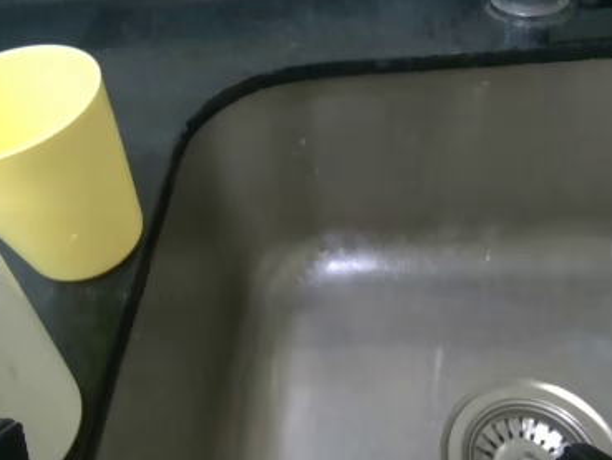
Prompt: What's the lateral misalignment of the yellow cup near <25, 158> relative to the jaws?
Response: Left by 9.8 centimetres

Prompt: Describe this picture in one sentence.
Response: A yellow cup and a pale object with a rounded end sit on a dark counter beside an empty metal sink with a round drain.

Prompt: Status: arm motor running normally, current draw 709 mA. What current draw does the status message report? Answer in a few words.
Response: 709 mA

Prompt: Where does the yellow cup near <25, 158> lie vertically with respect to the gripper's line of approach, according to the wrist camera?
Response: Up by 1.7 centimetres

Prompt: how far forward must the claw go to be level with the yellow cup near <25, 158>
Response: 11.7 centimetres

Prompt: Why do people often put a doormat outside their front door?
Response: It lets people wipe dirt and water off their shoes before going inside.

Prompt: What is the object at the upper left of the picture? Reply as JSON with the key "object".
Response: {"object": "yellow cup"}

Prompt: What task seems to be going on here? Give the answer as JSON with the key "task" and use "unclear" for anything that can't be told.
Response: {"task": "possibly moving or washing dishes at a sink, but the exact action is unclear"}

